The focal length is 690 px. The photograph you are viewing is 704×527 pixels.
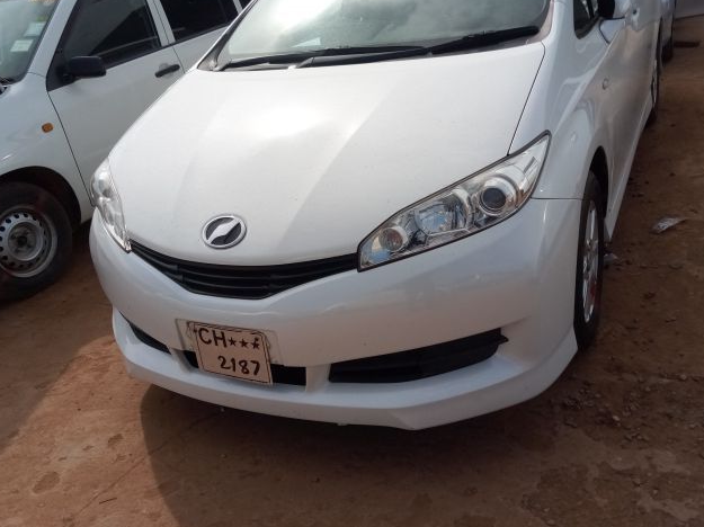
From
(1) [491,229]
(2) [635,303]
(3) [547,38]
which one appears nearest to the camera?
(1) [491,229]

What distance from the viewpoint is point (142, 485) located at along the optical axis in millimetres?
2397

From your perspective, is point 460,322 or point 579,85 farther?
point 579,85

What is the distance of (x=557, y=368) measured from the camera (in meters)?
2.18

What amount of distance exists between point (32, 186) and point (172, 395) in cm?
176

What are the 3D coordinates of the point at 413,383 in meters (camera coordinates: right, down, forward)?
(0.18, 0.35, 2.06)

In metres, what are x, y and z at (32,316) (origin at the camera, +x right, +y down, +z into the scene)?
(-1.70, 0.28, 3.72)

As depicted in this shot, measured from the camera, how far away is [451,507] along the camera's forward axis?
2100mm

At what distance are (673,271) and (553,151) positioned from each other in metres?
1.35

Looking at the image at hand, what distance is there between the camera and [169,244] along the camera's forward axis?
2.18 m

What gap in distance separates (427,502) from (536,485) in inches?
13.2

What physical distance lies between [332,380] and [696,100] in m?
4.57

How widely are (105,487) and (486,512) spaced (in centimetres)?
130

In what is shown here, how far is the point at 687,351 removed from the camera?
2.58 meters

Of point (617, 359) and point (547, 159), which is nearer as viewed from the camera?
point (547, 159)

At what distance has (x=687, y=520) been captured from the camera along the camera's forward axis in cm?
192

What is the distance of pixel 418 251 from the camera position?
195 cm

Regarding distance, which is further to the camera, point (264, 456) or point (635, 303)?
point (635, 303)

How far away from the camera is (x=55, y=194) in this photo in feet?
13.3

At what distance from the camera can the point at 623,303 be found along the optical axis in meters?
2.95

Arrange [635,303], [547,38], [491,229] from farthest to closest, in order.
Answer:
1. [635,303]
2. [547,38]
3. [491,229]

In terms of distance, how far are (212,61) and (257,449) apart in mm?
1784

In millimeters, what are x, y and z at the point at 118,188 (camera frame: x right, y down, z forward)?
(-839, -270, 2501)
